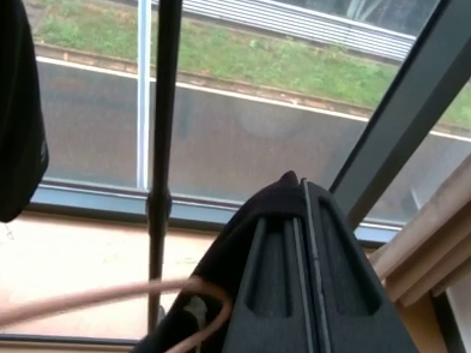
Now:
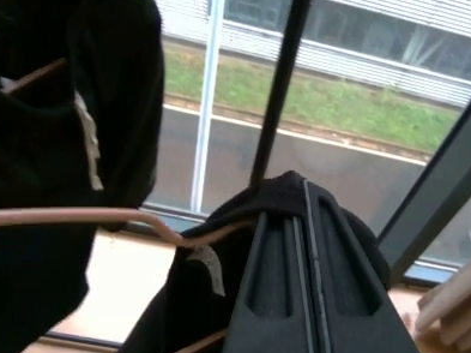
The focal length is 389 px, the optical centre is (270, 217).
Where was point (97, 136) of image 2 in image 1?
out of view
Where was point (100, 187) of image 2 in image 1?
out of view
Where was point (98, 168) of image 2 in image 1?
out of view
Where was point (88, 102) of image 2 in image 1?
out of view
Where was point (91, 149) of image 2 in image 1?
out of view
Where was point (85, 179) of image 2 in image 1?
out of view
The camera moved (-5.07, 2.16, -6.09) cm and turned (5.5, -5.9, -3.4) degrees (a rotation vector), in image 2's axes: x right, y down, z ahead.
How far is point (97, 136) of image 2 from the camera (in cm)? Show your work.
In image 1: out of view, so can't triangulate
Depth by eye ≈ 45.9 cm
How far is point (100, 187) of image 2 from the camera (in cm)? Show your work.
In image 1: out of view, so can't triangulate
Depth by eye ≈ 49.8 cm
